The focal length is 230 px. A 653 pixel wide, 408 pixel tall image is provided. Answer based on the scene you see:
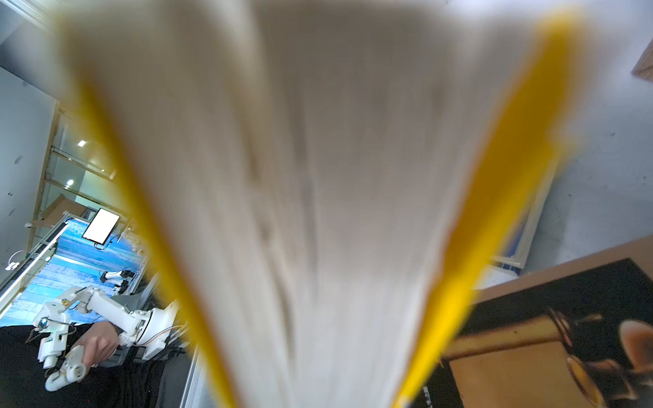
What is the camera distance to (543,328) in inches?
4.81

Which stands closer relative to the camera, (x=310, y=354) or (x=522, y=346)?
(x=310, y=354)

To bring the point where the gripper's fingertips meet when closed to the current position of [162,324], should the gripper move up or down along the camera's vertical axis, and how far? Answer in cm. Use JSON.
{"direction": "down", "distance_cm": 32.5}

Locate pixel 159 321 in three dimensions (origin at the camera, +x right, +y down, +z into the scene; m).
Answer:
(-0.527, 0.367, 0.762)

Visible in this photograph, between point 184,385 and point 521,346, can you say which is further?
point 184,385

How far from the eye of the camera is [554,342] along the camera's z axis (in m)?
0.117

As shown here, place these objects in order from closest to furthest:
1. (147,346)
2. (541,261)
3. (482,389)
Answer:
(482,389) < (541,261) < (147,346)

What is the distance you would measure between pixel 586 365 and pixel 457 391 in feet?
0.201

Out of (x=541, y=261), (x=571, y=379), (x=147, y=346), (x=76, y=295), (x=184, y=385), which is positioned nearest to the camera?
(x=571, y=379)

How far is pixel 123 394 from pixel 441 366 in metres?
1.004

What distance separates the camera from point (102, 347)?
0.692 m

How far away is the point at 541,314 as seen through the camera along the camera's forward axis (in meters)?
0.124

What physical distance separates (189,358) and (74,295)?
390 mm

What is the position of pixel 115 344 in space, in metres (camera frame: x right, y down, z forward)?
(-0.642, 0.418, 0.726)

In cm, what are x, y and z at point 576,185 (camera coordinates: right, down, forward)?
(22.7, -1.5, 19.9)

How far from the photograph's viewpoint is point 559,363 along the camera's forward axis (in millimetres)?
113

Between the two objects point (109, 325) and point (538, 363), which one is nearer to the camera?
point (538, 363)

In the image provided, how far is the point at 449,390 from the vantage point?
5.47 inches

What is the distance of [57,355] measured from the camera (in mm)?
605

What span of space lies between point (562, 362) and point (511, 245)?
110 millimetres

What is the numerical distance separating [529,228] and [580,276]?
9.5 cm

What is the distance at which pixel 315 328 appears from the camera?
0.051 meters

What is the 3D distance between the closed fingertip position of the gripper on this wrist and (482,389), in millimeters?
109

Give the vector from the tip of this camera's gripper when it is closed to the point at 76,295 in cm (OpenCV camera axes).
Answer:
(-73.2, 21.1, 59.6)

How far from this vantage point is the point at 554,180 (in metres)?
0.212

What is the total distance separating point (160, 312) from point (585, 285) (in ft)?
3.305

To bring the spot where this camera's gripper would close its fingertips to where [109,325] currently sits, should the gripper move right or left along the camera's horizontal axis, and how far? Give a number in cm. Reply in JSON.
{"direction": "left", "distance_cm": 66.7}
